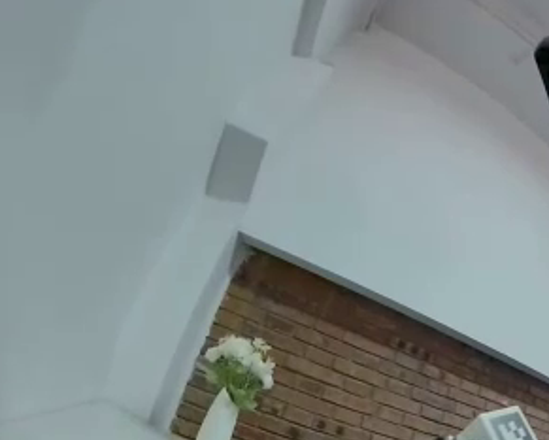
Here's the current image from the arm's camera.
### What distance separates point (x=157, y=201) from the camera?
Approximately 29.2 inches

### dist point (x=521, y=235) to point (x=127, y=231)?
Approximately 63.6 inches

### Does the gap between the lens and point (x=521, y=235) exceed 30 inches?
Yes

